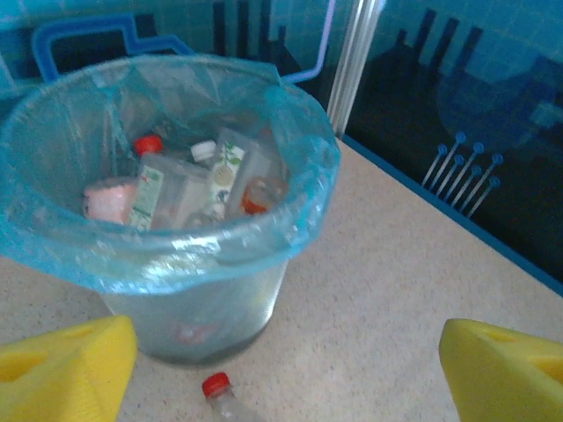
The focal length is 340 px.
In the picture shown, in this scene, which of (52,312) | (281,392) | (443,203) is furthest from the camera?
(443,203)

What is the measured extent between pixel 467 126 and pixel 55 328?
0.71m

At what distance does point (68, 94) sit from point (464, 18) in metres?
0.58

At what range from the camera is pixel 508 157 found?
577 millimetres

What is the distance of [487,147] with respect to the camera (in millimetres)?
597

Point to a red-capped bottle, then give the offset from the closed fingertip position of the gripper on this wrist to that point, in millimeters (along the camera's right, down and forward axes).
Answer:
(215,387), offset (-72, 157, 275)

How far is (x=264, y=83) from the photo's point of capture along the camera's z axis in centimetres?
35.5

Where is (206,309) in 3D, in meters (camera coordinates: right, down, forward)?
(-0.067, 0.089, 0.306)

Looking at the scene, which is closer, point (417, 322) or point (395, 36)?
point (417, 322)

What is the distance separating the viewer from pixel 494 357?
0.228 feet

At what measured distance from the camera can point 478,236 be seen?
64.4cm

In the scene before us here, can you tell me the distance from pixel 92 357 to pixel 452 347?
0.09 meters

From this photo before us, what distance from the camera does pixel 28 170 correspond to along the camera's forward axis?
0.24 meters

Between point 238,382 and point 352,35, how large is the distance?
0.65 m

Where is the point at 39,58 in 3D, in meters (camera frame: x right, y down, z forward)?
(-0.275, -0.173, 0.385)

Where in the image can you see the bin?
(189, 290)

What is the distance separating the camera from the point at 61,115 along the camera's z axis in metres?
0.30

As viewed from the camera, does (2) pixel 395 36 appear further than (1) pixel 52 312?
Yes

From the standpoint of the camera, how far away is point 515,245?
0.63m
